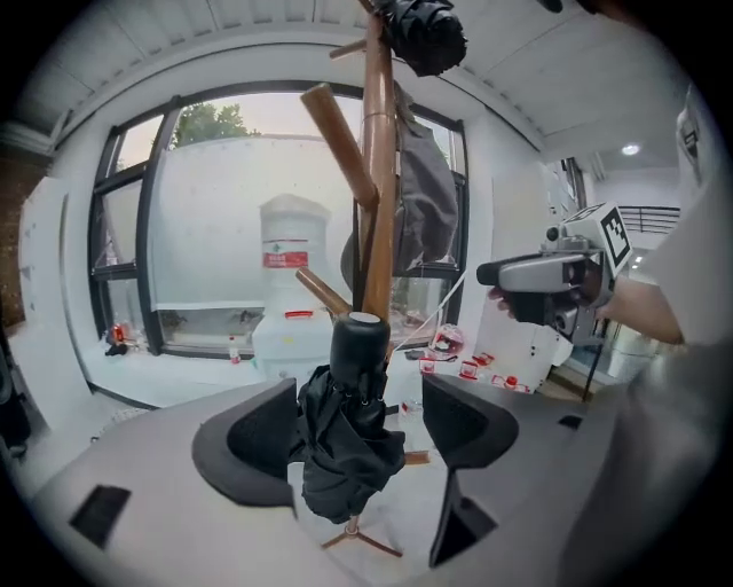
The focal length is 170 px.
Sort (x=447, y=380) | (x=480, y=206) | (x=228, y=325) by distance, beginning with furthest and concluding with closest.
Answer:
(x=480, y=206) → (x=228, y=325) → (x=447, y=380)

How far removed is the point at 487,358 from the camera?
1095 millimetres

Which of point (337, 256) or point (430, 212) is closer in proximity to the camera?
point (430, 212)

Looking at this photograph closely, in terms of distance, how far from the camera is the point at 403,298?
5.139 feet

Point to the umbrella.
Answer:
[345, 447]

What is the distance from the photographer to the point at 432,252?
209 millimetres

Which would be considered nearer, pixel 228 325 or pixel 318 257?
pixel 318 257

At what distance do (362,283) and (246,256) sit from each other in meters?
1.18

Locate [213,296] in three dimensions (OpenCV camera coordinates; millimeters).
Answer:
(-1044, 19, 977)

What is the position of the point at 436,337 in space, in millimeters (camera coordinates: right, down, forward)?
(579, 351, 1294)

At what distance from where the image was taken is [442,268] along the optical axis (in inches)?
53.87

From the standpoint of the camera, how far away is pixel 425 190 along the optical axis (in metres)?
0.15

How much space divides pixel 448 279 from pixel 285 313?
1.32 metres

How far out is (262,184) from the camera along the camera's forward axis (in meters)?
0.94

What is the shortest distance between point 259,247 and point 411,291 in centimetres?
128.2

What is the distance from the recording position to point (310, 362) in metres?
0.59

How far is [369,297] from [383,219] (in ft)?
0.21

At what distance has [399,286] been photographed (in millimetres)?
1524
